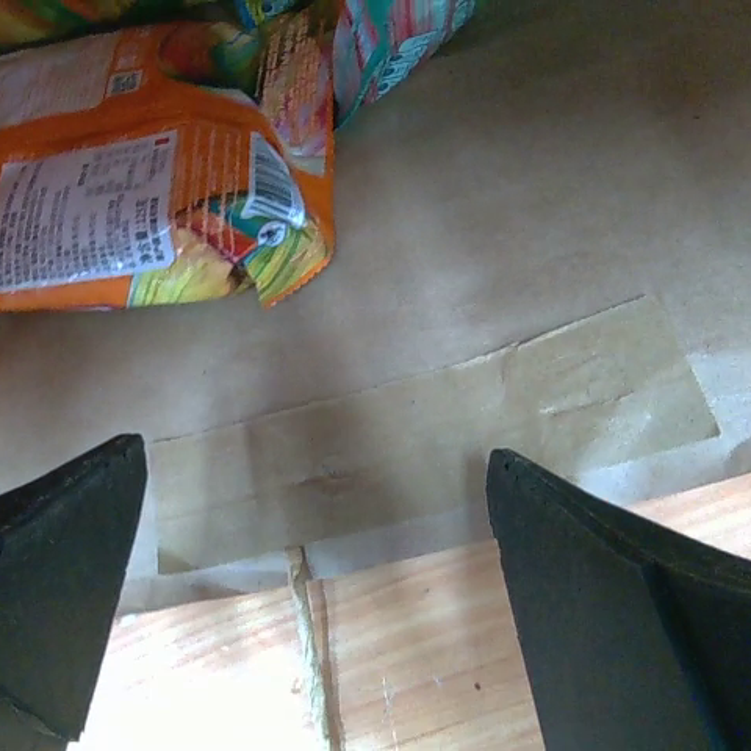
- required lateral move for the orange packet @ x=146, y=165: left
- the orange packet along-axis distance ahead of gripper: 8.3 centimetres
